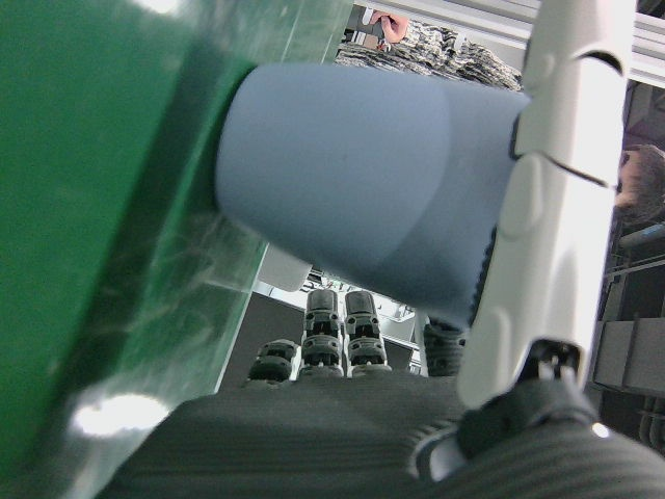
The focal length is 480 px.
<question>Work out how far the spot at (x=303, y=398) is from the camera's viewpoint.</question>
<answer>4 in</answer>
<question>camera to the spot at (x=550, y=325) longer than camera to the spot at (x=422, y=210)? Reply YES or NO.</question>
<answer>NO</answer>
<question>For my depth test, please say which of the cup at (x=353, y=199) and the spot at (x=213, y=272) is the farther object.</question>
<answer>the spot at (x=213, y=272)</answer>
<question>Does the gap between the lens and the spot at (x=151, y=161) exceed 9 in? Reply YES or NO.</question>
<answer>NO</answer>
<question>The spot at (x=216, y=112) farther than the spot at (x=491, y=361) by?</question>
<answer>2 in</answer>
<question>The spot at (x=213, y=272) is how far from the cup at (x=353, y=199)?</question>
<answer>3 in</answer>
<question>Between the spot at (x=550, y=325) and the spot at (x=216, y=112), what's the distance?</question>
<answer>4 in</answer>
